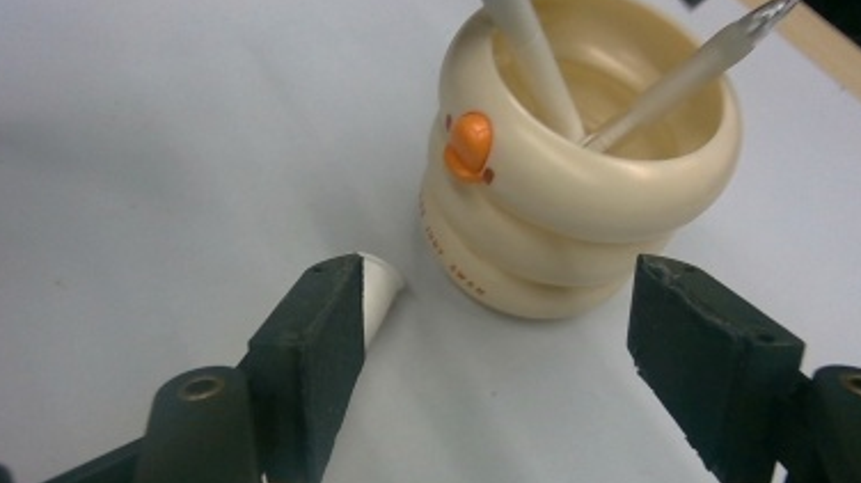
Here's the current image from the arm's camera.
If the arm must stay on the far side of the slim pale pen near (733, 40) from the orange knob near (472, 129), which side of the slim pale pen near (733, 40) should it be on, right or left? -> right
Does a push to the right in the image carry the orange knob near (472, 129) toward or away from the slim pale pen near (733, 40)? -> toward
